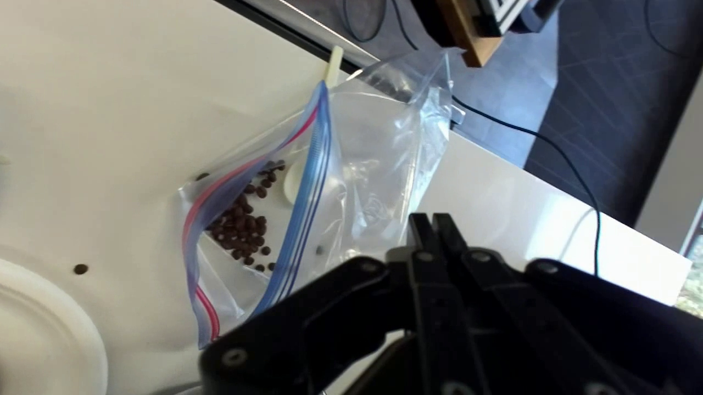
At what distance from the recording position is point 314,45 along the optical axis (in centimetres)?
35.8

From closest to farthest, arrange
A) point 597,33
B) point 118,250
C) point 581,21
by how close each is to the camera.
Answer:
point 118,250 → point 581,21 → point 597,33

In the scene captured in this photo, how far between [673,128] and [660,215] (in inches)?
33.24

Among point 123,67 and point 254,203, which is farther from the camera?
point 254,203

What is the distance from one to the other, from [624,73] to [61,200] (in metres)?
3.408

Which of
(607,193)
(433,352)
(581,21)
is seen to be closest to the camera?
(433,352)

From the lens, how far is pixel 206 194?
0.271 meters

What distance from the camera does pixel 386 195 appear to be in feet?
1.131

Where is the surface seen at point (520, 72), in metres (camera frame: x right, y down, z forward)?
(0.840, -0.643, 2.044)

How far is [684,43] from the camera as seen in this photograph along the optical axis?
3.293 m

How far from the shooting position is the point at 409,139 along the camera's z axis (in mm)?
352

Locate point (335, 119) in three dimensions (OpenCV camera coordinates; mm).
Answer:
(-16, -68, 345)

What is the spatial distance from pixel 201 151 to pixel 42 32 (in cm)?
11.6

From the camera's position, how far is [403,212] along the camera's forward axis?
13.37 inches

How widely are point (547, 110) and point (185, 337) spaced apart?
2.455 meters

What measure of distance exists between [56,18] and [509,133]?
2.178 meters

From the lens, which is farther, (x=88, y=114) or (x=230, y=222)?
(x=230, y=222)

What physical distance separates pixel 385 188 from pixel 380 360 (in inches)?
10.37

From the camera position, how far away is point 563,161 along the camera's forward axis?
2.638m

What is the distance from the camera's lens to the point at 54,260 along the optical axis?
272 millimetres

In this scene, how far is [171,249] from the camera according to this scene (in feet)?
1.046

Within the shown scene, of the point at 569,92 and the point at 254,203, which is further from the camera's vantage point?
the point at 569,92

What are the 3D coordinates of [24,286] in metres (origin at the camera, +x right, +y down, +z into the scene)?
(-0.205, 0.054, 0.251)
